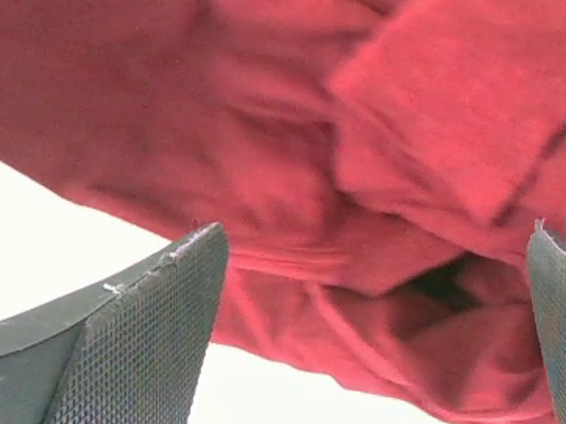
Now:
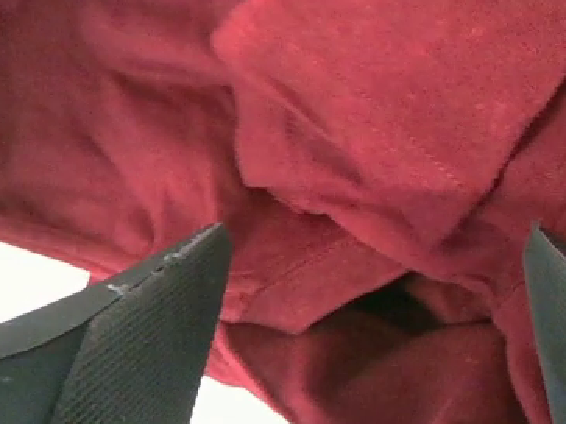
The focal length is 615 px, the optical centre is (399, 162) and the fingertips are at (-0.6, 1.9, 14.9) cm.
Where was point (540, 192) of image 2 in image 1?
[563, 181]
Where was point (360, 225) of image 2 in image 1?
[426, 219]
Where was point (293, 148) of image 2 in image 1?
[379, 162]
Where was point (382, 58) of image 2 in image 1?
[454, 92]
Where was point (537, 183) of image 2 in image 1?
[561, 175]
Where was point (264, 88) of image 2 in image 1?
[366, 115]
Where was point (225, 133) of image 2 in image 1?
[318, 153]
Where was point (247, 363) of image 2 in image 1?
[343, 314]
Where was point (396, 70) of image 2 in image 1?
[463, 101]
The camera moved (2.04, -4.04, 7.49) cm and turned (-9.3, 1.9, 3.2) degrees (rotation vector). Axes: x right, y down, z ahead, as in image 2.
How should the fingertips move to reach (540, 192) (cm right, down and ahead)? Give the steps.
Same point in image 1: (563, 181)
Lens distortion: small
Without the rotation = (563, 181) rotated by (9.3, -1.9, -3.2) degrees = (541, 72)
Shift in y = 72 - 192 = -120 px
Pixels from centre = 72 - 162 = -90 px
Depth = (focal length * move down - pixels from centre * move ahead) / shift = (615 * (-4.04) - (-90) * 7.49) / (-120) = (-2484.6 - (-674.1)) / (-120) = -1810.5 / (-120) = 15.1 cm
Right of the camera = (x - centre x) * depth / focal length = (540 - 399) * 15.1 / 615 = 3.5 cm
Down from the camera = (y - centre y) * depth / focal length = (192 - 162) * 15.1 / 615 = 0.7 cm
From the fingertips = (right, down, depth) - fingertips = (3.5, 0.7, 15.1) - (-0.6, 1.9, 14.9) = (4.1, -1.2, 0.2) cm
Is that point where the fingertips would close? maybe
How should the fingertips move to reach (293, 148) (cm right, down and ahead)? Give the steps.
Same point in image 1: (379, 162)
Lens distortion: small
Without the rotation = (379, 162) rotated by (9.3, -1.9, -3.2) degrees = (355, 63)
Shift in y = 63 - 148 = -85 px
Pixels from centre = 63 - 162 = -99 px
Depth = (focal length * move down - pixels from centre * move ahead) / shift = (615 * (-4.04) - (-99) * 7.49) / (-85) = (-2484.6 - (-741.51)) / (-85) = -1743.09 / (-85) = 20.5 cm
Right of the camera = (x - centre x) * depth / focal length = (293 - 399) * 20.5 / 615 = -3.5 cm
Down from the camera = (y - centre y) * depth / focal length = (148 - 162) * 20.5 / 615 = -0.5 cm
From the fingertips = (right, down, depth) - fingertips = (-3.5, -0.5, 20.5) - (-0.6, 1.9, 14.9) = (-2.9, -2.4, 5.6) cm
Is that point where the fingertips would close? no
